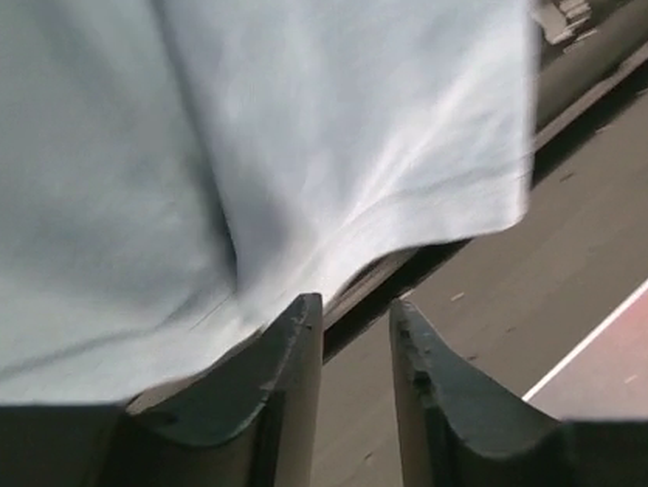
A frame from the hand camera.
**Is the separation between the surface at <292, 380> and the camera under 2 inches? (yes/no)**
No.

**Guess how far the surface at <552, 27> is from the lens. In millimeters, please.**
203

